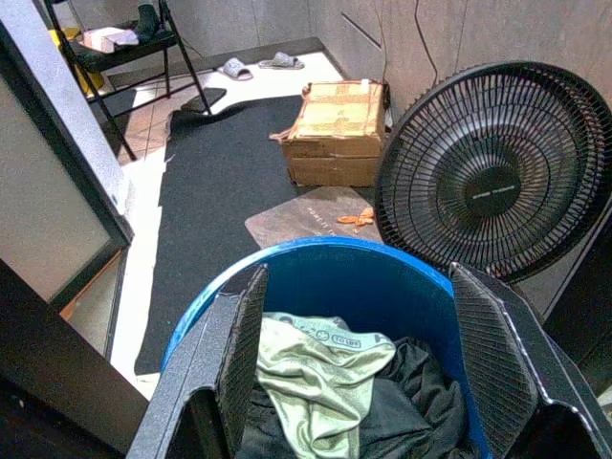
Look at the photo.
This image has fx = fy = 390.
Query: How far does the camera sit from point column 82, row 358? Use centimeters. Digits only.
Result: 44.7
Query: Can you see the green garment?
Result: yes
